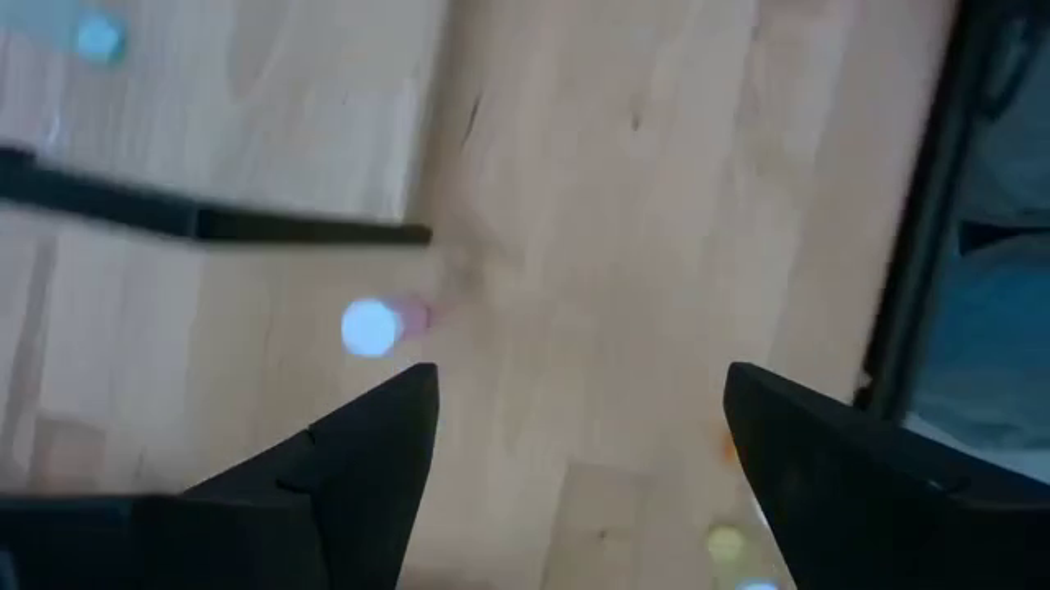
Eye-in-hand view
Operator: Would a hand coming straight in from the left edge of the frame pass the white cap at <373, 326>'s horizontal position before reaching the small bottle at <82, 35>'s?
A. no
B. yes
Robot: A.
Operator: Exchanging the small bottle at <82, 35> with the white cap at <373, 326>, does the small bottle at <82, 35> travel toward the image's right or left side?
A. left
B. right
Robot: B.
